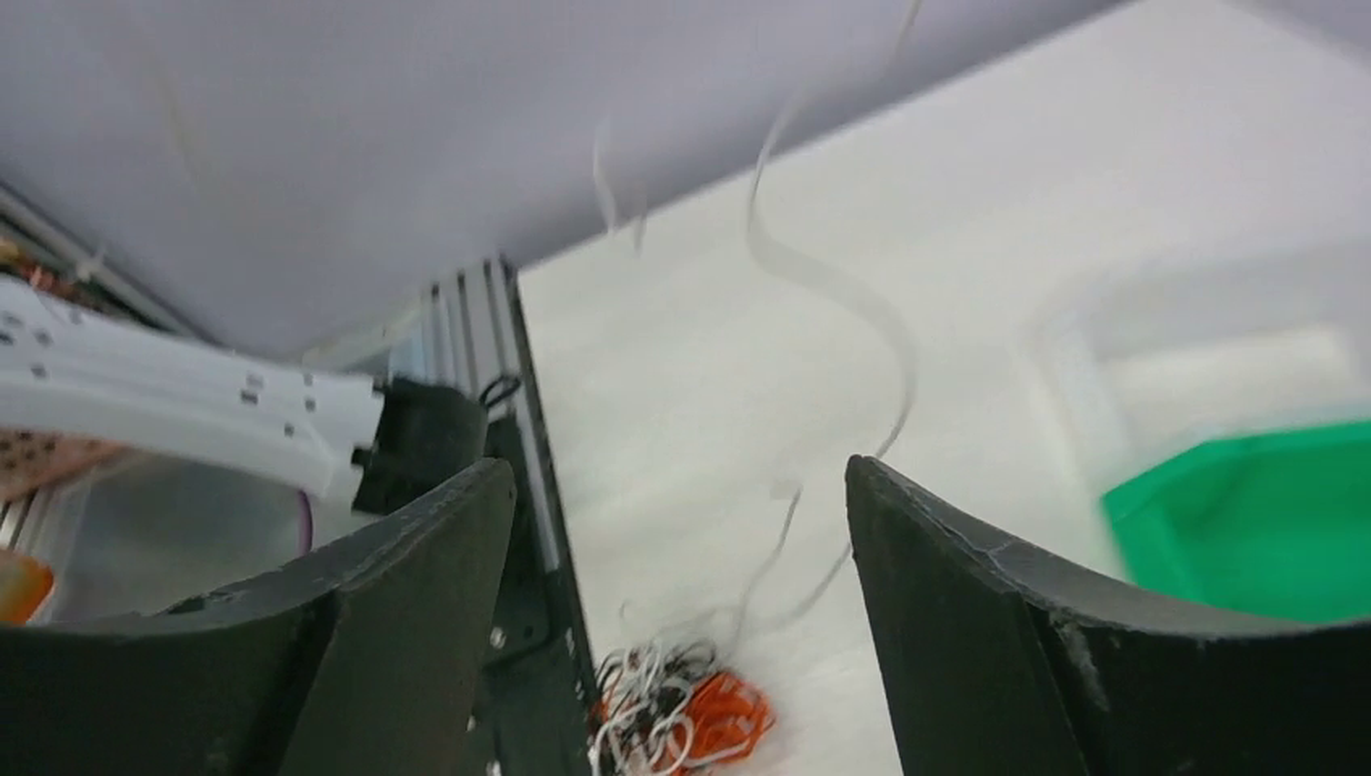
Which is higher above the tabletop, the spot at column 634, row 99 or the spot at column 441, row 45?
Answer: It's the spot at column 441, row 45.
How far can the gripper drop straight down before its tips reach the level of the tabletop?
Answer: The drop is 11.8 in.
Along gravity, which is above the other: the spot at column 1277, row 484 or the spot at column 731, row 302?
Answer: The spot at column 1277, row 484 is higher.
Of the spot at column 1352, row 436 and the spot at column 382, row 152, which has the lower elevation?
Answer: It's the spot at column 1352, row 436.
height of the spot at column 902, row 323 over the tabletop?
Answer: Its height is 0.0 in.
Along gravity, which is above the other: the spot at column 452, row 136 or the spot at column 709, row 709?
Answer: It's the spot at column 452, row 136.
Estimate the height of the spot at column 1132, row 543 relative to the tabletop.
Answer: It's 1.3 in up.
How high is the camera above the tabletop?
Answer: The camera is at 16.8 in.
